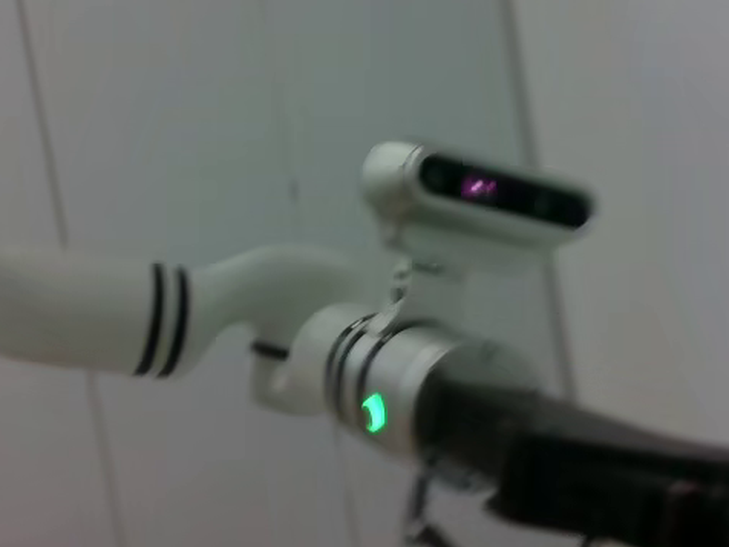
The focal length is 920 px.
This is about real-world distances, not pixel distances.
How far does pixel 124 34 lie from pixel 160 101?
11.0 cm

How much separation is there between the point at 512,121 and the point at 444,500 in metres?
0.597

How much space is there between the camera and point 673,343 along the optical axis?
1.036 meters

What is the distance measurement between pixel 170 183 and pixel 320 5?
0.349 metres

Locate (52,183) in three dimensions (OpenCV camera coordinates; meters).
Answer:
(-0.467, -0.136, 1.397)

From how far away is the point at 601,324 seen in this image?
4.111ft

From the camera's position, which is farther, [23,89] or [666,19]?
[23,89]

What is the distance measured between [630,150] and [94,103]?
0.791 meters

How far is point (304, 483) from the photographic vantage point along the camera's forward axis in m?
1.462

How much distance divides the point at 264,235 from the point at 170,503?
450mm

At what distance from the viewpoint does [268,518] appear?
147.3cm

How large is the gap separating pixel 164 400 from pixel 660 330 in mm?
754

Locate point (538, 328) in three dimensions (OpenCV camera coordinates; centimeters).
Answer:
(26.7, 8.5, 142.4)

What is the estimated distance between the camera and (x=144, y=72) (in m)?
1.382

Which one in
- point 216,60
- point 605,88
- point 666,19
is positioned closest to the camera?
point 666,19

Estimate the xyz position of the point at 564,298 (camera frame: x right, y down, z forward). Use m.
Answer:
(0.298, 0.036, 1.384)

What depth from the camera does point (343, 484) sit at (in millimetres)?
1460

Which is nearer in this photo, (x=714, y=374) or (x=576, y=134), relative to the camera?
(x=714, y=374)

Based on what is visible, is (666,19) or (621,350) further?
(621,350)

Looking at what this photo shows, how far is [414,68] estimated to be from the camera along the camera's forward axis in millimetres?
1386

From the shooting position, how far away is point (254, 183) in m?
1.400

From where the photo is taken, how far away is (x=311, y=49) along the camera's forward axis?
1.382 metres

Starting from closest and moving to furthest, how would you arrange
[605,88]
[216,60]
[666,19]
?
[666,19] → [605,88] → [216,60]
